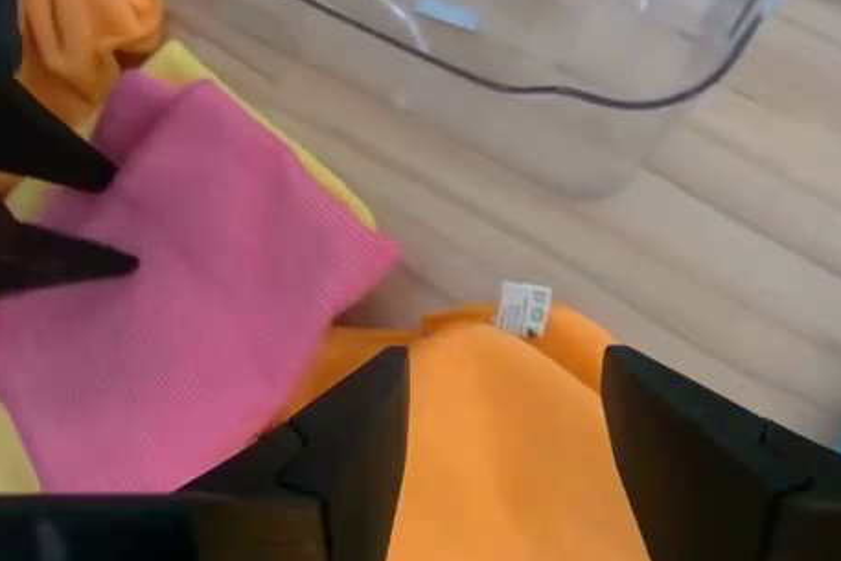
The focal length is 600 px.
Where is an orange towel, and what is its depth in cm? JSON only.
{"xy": [514, 523], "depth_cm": 20.5}
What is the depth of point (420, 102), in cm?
28.7
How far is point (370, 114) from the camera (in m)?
0.289
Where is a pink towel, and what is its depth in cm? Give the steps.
Location: (142, 365)
Opposite edges: (33, 457), (280, 144)
Apparent span = √((280 − 33)² + (457 − 144)²) = 399 px
Actual span ≈ 15.4 cm
Distance from the camera = focal length × actual span ÷ apparent span = 600 × 15.4 ÷ 399 = 23.2 cm
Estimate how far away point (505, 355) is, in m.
0.224
